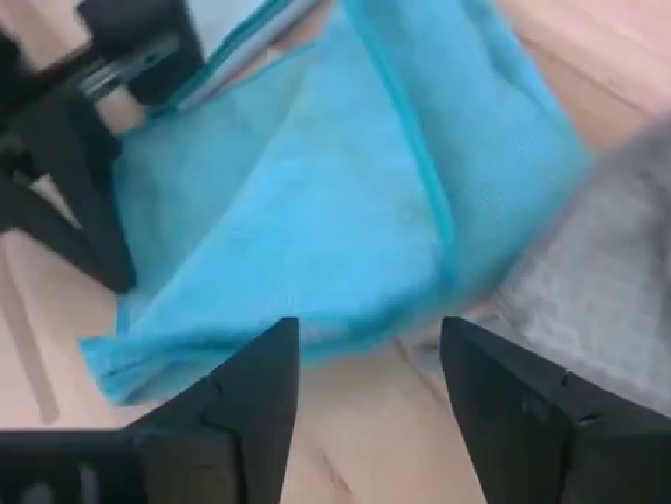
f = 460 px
Direction to move the gripper sideways, away from the grey waffle-weave microfiber towel at (x=635, y=298): left.
Carrying the grey waffle-weave microfiber towel at (x=635, y=298) to the light blue towel at (x=340, y=198) means a horizontal move to the left in the frame.
The answer for where the grey waffle-weave microfiber towel at (x=635, y=298) is vertically in the image relative to the light blue towel at (x=340, y=198) is down.
